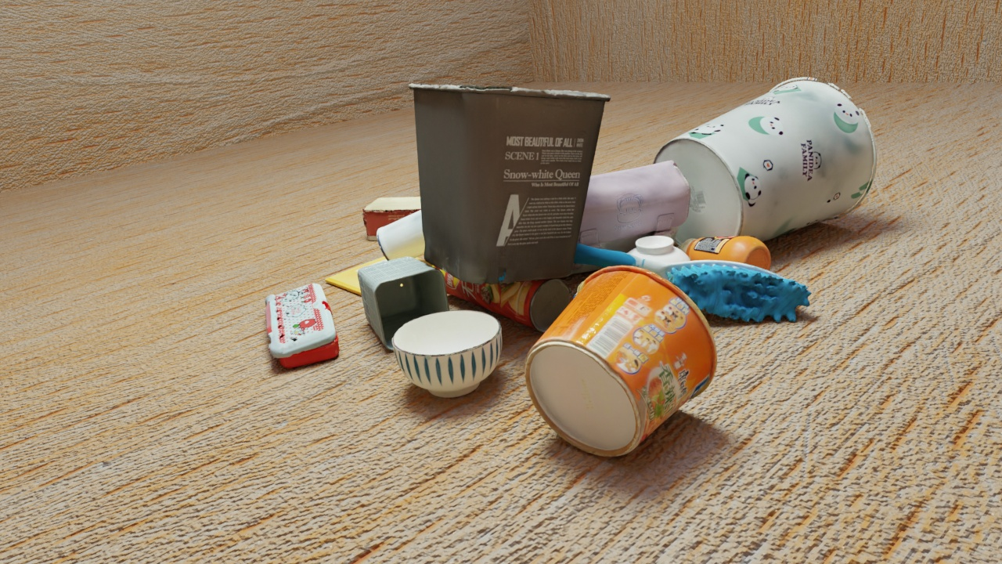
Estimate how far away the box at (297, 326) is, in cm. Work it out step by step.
Edge pixels: (289, 290), (309, 364)
Real size ~ 10.0 cm
Apparent size = sqrt((309 - 289)**2 + (364 - 290)**2) = 77 px
Focal length ~ 720 px
Depth = focal length * real size / apparent size = 720 * 10.0 / 77 = 93.5 cm
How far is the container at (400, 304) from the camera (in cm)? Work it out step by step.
Edge pixels: (371, 264), (392, 349)
Real size ~ 11.2 cm
Apparent size = sqrt((392 - 371)**2 + (349 - 264)**2) = 88 px
Depth = focal length * real size / apparent size = 720 * 11.2 / 88 = 91.6 cm
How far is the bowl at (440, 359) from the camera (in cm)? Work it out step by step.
Edge pixels: (393, 351), (501, 351)
Real size ~ 11.6 cm
Apparent size = 501 - 393 = 108 px
Depth = focal length * real size / apparent size = 720 * 11.6 / 108 = 77.3 cm
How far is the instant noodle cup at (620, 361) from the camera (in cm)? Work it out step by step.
Edge pixels: (685, 293), (551, 427)
Real size ~ 17.0 cm
Apparent size = sqrt((685 - 551)**2 + (427 - 293)**2) = 190 px
Depth = focal length * real size / apparent size = 720 * 17.0 / 190 = 64.4 cm
